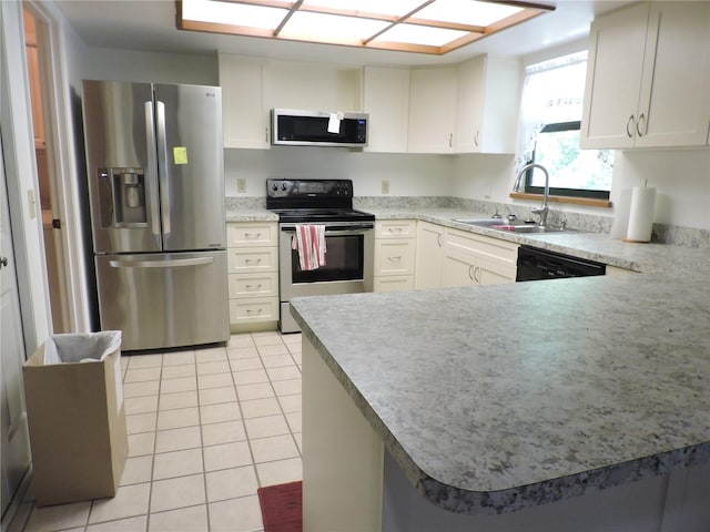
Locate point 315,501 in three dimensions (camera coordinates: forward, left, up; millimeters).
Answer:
(1325, 104, -625)

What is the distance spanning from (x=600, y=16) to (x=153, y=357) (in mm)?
3358

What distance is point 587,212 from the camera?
3.23m

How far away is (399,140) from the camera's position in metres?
4.19

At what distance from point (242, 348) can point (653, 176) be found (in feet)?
9.12

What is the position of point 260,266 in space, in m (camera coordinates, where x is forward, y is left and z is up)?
(3.67, 0.70, 0.00)

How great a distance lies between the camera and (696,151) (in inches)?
99.3

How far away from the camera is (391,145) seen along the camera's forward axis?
13.7 feet

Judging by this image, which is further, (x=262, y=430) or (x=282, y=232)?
(x=282, y=232)

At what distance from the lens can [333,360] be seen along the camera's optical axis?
3.09 ft

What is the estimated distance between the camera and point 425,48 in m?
3.53

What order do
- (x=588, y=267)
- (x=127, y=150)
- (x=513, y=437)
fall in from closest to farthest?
1. (x=513, y=437)
2. (x=588, y=267)
3. (x=127, y=150)

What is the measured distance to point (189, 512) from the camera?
1828 millimetres

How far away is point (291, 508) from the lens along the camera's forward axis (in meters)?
1.85

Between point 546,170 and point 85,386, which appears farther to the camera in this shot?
point 546,170

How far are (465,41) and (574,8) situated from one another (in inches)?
31.9

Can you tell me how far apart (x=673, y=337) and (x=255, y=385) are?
231cm

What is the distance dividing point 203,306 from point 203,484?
5.25 feet

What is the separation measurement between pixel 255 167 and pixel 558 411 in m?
3.69

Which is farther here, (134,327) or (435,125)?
(435,125)

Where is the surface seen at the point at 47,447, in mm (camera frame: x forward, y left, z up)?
(1786, 1100, -648)

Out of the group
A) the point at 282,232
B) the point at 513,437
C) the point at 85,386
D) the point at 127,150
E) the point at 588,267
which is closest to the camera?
the point at 513,437

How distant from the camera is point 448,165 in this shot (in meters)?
4.67
